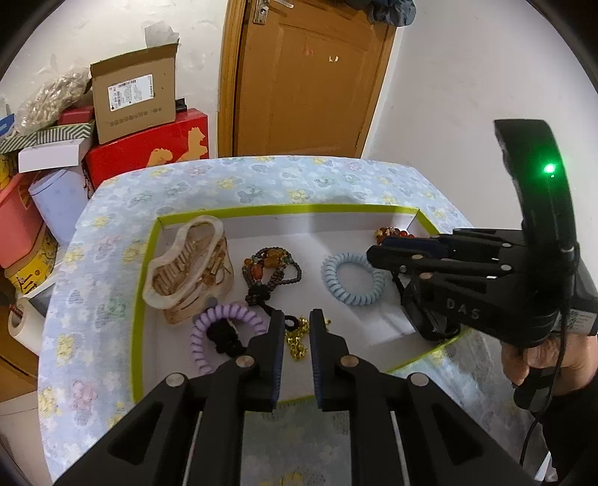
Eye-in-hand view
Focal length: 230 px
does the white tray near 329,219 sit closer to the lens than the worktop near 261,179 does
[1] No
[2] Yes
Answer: 2
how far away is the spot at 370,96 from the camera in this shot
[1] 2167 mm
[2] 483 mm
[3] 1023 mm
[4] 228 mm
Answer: 3
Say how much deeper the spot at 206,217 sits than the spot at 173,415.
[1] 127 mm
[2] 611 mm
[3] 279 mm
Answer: 1
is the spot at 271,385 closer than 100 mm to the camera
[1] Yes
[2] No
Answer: 1
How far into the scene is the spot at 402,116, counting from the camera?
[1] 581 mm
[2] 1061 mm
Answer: 2
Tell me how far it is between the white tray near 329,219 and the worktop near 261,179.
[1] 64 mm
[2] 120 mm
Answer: 2
